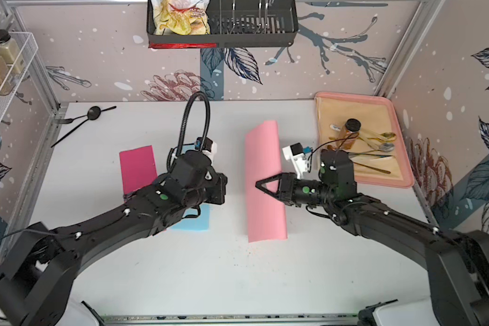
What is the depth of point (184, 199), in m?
0.651
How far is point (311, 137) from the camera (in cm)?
114.3
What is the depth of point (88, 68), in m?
1.124
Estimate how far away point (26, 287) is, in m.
0.448
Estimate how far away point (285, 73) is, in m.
1.210
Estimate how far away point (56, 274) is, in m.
0.426
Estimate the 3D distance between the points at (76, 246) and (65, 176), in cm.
63.6
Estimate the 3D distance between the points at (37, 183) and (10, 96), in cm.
33.8
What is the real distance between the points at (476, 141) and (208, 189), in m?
0.668
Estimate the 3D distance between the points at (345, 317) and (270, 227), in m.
0.288
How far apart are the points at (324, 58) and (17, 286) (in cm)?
109.0
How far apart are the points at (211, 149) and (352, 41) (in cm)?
67.9
